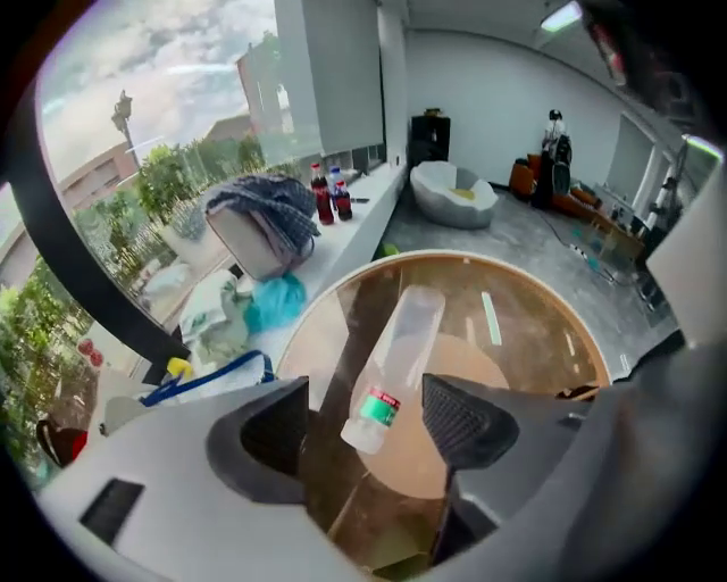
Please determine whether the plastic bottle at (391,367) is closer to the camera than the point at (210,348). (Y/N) Y
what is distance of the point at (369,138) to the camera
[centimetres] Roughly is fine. 114 centimeters
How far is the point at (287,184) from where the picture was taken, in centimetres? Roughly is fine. 40 centimeters
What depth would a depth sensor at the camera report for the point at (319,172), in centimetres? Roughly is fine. 53 centimeters
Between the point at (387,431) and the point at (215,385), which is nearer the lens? The point at (387,431)
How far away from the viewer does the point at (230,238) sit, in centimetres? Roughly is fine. 31 centimeters
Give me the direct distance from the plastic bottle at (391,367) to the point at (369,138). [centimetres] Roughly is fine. 168 centimeters
